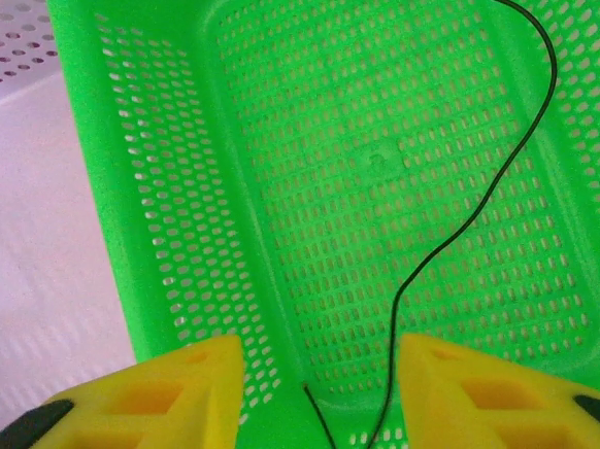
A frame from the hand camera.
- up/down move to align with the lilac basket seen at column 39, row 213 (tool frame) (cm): 8.4 down
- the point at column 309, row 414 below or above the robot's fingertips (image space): below
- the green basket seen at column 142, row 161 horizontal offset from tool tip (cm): 9.5 left
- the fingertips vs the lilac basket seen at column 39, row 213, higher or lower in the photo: lower
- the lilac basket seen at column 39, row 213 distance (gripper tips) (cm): 33.6
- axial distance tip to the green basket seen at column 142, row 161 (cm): 14.0
